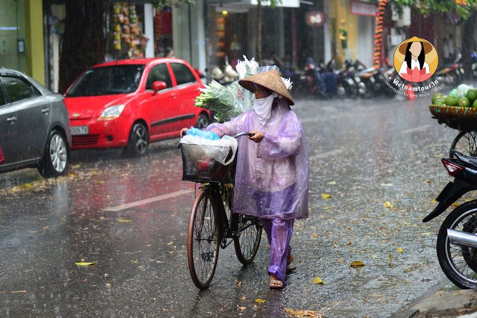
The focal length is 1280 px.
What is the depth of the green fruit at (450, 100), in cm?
1510.4
